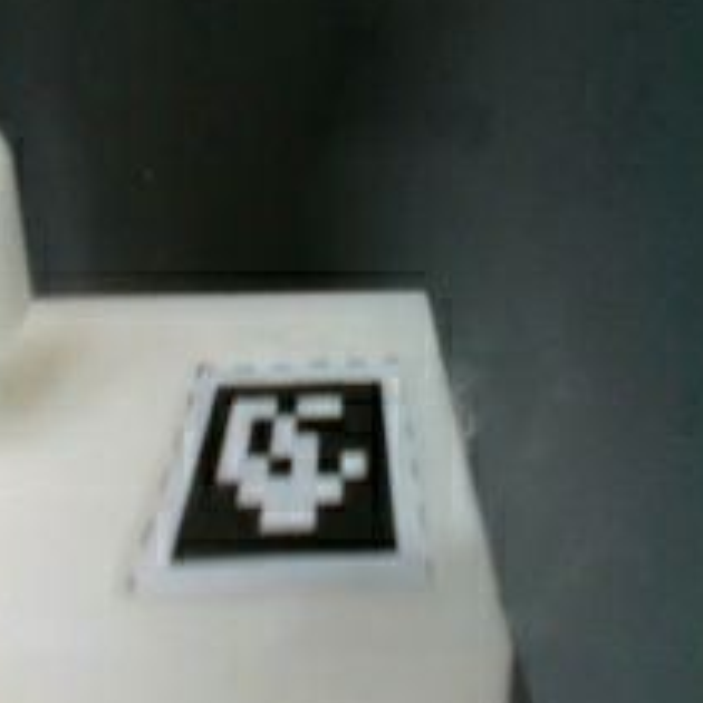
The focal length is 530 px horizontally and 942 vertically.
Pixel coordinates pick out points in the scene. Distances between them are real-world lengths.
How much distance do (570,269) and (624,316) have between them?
0.61 inches

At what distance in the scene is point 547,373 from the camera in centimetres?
13.3

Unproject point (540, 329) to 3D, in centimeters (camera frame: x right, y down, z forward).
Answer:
(4.7, -0.3, 13.1)

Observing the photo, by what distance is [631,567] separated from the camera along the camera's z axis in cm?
14.8

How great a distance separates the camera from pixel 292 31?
115 mm

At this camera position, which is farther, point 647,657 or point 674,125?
point 647,657

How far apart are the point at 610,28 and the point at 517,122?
0.070 feet

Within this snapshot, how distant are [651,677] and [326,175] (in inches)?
5.00

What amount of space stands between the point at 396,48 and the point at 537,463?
7.1cm

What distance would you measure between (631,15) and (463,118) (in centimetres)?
3.6

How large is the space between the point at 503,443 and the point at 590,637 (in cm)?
4.7

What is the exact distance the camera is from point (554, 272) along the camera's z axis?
0.127 metres

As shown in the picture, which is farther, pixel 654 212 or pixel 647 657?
pixel 647 657

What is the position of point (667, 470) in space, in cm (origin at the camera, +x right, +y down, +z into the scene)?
(8.3, 1.8, 14.0)

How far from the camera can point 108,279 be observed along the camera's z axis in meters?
0.130

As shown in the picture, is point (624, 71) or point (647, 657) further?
point (647, 657)

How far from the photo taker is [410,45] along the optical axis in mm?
115

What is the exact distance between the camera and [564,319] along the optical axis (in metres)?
0.130

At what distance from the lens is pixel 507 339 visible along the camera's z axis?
5.17 inches

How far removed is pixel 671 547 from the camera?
0.146 metres

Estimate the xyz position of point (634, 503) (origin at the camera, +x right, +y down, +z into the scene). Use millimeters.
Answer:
(76, 23, 142)
